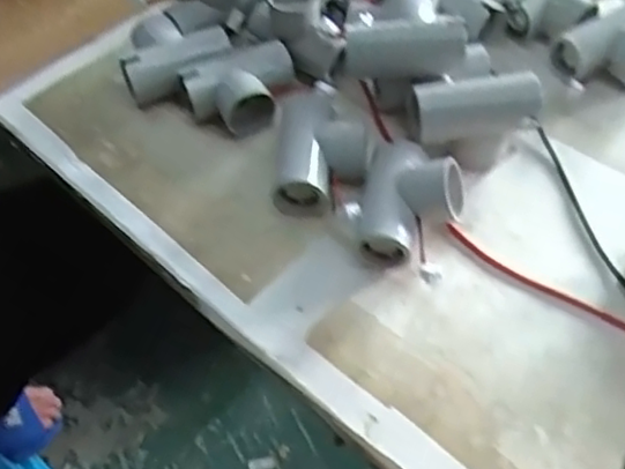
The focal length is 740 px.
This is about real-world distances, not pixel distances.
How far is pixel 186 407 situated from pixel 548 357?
2.940 feet

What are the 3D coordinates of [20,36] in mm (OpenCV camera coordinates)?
(-225, -153, 574)

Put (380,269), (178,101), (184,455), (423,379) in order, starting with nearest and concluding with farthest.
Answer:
1. (423,379)
2. (380,269)
3. (178,101)
4. (184,455)

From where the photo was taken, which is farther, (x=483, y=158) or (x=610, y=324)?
(x=483, y=158)

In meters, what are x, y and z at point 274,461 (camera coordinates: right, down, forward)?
(-0.058, 0.345, 1.126)

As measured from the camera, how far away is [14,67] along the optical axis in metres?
0.564

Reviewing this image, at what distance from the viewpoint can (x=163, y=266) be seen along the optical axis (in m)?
0.433

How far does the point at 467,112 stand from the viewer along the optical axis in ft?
1.434

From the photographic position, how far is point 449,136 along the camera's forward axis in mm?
445

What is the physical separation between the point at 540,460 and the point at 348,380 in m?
0.101

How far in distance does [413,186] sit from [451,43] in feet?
0.323

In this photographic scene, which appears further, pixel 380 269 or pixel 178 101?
pixel 178 101

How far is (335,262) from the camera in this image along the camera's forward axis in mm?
421

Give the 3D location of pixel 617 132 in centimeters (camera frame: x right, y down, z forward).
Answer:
(20.0, -6.7, 48.4)

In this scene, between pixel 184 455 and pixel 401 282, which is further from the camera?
pixel 184 455

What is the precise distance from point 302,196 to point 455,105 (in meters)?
0.105

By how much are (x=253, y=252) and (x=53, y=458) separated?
2.819 feet

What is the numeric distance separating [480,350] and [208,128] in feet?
0.781

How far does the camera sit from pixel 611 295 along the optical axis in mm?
407

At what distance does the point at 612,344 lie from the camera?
0.386m

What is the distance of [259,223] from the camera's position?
0.448 m

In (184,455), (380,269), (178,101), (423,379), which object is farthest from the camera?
(184,455)

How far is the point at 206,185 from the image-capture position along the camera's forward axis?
0.472 meters
